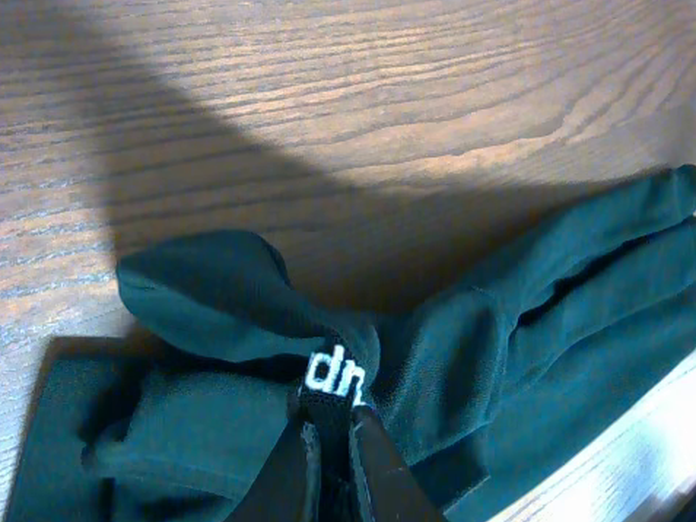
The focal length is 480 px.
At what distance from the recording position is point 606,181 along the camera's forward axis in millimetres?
435

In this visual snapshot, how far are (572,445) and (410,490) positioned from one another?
378 millimetres

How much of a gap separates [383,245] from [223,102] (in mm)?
133

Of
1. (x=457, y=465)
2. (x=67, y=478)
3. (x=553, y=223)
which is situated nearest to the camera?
(x=67, y=478)

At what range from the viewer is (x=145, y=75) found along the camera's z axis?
24.6 centimetres

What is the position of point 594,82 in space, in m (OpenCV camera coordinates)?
(0.222, -0.161, 0.430)

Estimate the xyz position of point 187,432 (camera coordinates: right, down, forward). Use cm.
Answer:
(-7.5, 8.0, 21.9)

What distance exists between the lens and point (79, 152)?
231 millimetres

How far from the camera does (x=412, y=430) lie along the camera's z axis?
276 mm

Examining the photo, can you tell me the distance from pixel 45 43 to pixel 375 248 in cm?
21.2

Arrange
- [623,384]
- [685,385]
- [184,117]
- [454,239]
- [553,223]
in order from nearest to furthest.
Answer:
[184,117] → [454,239] → [553,223] → [623,384] → [685,385]

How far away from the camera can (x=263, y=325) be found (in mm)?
223

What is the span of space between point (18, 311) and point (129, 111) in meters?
0.11

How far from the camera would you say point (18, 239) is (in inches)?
8.57

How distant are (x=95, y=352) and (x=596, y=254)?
14.79 inches

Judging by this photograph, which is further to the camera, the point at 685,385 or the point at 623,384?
the point at 685,385

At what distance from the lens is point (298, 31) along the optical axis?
0.949ft

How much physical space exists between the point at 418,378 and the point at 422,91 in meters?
0.20

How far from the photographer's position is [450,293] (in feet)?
0.98

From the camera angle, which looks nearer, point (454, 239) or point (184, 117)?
point (184, 117)

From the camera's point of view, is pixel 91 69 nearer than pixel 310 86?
Yes

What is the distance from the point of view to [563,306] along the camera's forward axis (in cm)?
37.0

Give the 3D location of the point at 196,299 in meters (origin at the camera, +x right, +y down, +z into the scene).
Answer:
(-0.072, 0.018, 0.224)
